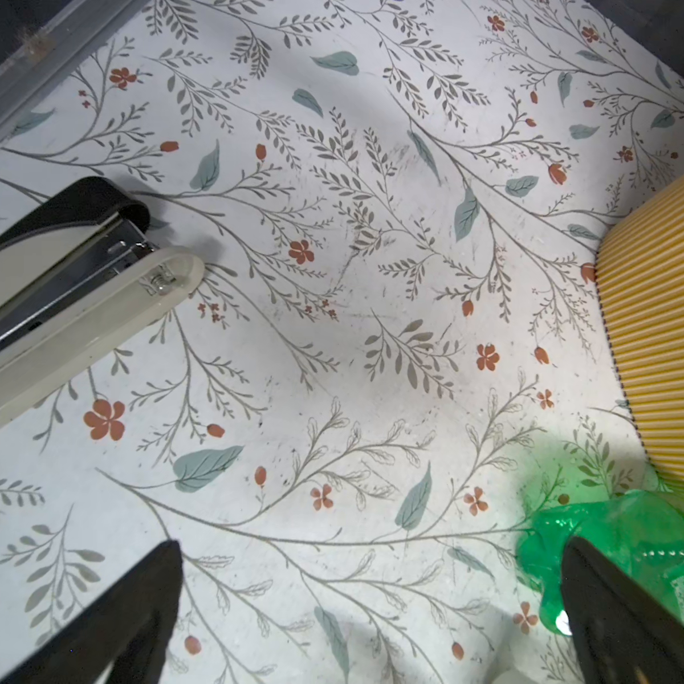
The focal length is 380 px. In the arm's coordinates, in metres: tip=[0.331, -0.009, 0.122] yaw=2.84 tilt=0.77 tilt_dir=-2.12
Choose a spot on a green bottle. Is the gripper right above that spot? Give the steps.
Green bottle: pixel (652, 556)
Where the gripper would land: (315, 510)
Error right in the picture ≈ 0.158 m
Error up in the picture ≈ -0.020 m
Picture right, in the arm's axes = (cos(yaw), sin(yaw)) = (cos(2.84), sin(2.84)) = (-0.955, 0.297)
Picture up, in the arm's axes = (-sin(yaw), cos(yaw)) = (-0.297, -0.955)
Move = error right · picture right + error up · picture up = 0.158 · (-0.955, 0.297) + (-0.020) · (-0.297, -0.955) = (-0.145, 0.066) m
New position = tip + move = (0.331, -0.009) + (-0.145, 0.066) = (0.186, 0.057) m
Distance to move = √((-0.145)² + 0.066²) = 0.159 m
Lined up (within 0.02 m)? 0.159 ≥ 0.02, so no
